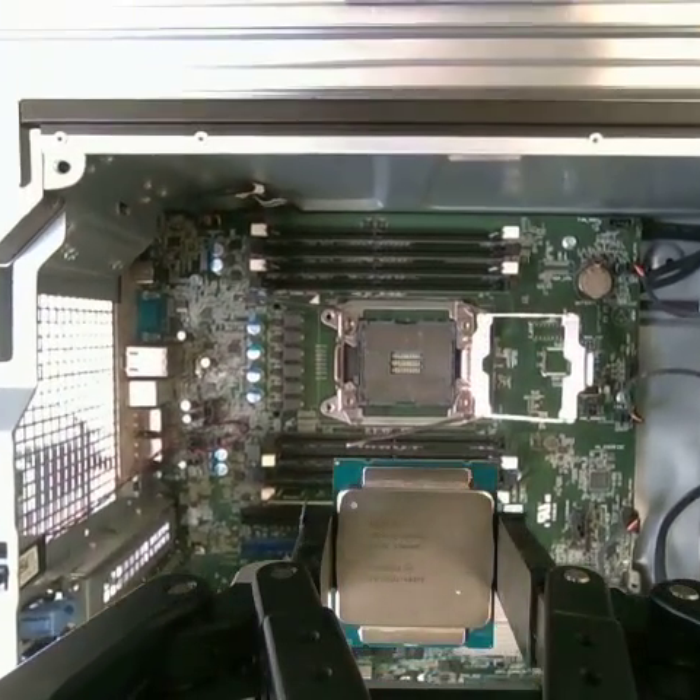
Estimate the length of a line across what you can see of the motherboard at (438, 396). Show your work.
Real span ≈ 27.9 cm
Edges: (175, 396), (630, 396)
Apparent span = 630 - 175 = 455 px
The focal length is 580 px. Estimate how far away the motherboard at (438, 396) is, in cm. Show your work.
Distance from the camera = focal length · real span / apparent span = 580 · 27.9 / 455 = 35.6 cm
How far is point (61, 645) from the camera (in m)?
0.09
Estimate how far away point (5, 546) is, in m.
0.21
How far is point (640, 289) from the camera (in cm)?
36.5
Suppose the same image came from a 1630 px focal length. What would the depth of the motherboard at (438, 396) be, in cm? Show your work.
Distance from the camera = focal length · real span / apparent span = 1630 · 27.9 / 455 = 99.9 cm
